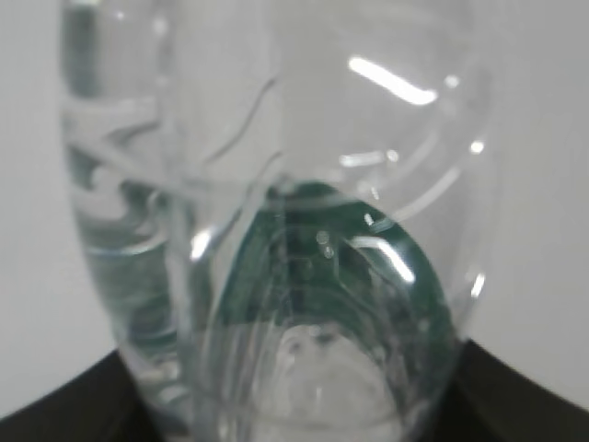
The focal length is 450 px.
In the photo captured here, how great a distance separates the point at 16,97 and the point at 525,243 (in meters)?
0.338

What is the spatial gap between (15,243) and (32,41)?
141 mm

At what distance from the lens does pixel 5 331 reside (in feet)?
0.965

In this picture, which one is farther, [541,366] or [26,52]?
[26,52]

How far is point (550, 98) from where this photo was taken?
260mm

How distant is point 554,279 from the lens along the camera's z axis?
0.837ft

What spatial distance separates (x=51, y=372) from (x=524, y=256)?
0.992 feet

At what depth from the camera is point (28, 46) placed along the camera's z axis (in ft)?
1.038

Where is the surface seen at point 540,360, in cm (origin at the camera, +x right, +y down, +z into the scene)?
(13.7, 8.8, 25.5)

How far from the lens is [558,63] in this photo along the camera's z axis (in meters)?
0.257

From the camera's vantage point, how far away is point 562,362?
0.828 feet

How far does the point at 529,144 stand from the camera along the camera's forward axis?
266mm

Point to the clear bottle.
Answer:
[277, 231]

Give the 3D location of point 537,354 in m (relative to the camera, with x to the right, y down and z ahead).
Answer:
(0.135, 0.084, 0.255)

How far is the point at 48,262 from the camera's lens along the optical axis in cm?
29.8

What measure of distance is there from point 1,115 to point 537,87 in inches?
13.17

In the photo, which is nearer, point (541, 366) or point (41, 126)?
point (541, 366)
